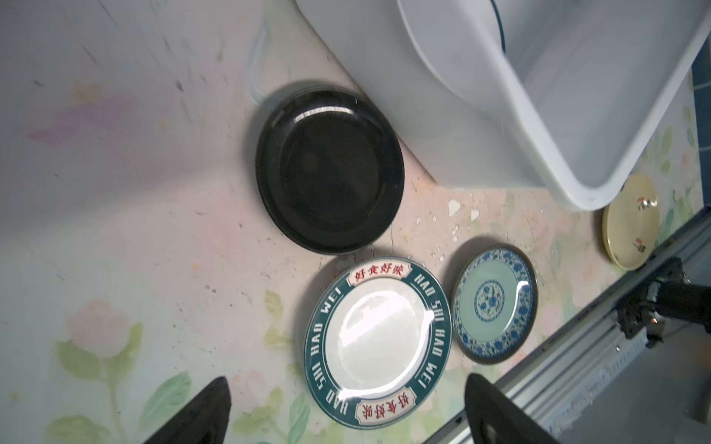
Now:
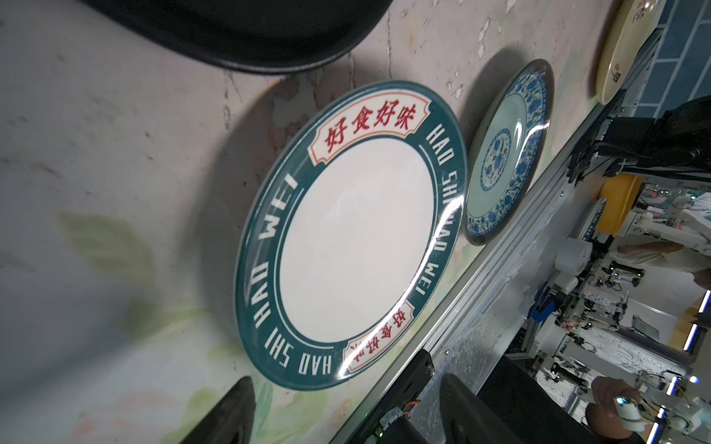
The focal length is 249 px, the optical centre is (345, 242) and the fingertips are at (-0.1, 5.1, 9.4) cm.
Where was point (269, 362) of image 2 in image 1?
[312, 380]
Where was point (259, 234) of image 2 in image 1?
[321, 309]
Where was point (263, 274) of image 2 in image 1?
[319, 329]
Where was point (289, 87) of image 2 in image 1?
[344, 256]
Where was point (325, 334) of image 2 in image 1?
[346, 385]
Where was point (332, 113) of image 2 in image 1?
[358, 266]
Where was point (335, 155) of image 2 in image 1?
[360, 283]
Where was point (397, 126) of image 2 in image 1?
[394, 273]
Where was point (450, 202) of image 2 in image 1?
[440, 320]
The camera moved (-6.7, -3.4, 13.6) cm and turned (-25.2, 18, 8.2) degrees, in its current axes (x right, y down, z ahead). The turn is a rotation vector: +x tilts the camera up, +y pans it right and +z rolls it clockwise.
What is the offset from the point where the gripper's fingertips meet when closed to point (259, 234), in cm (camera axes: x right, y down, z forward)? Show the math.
Match in image 1: (321, 309)
Lens distortion: small, but non-square pixels can throw off triangulation
Depth by eye ~ 9.9 cm
Right of the camera = (x - centre x) * depth / focal length = (259 - 345) * 9.9 / 249 = -3.4 cm
Down from the camera = (y - centre y) * depth / focal length = (234 - 242) * 9.9 / 249 = -0.3 cm
Offset = (right, down, depth) - fingertips = (-3.4, -0.3, 9.9) - (-0.1, 5.1, 9.4) = (-3.3, -5.4, 0.5) cm
Between the fingers? no
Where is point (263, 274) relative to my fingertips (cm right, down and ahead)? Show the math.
Match in image 1: (319, 329)
Lens distortion: small, but non-square pixels can throw off triangulation
Depth by eye ~ 11.2 cm
Right of the camera = (x - centre x) * depth / focal length = (263 - 345) * 11.2 / 249 = -3.7 cm
Down from the camera = (y - centre y) * depth / focal length = (274 - 242) * 11.2 / 249 = 1.4 cm
Offset = (right, down, depth) - fingertips = (-3.7, 1.4, 11.2) - (-0.1, 5.1, 9.4) = (-3.6, -3.7, 1.8) cm
Between the fingers? no
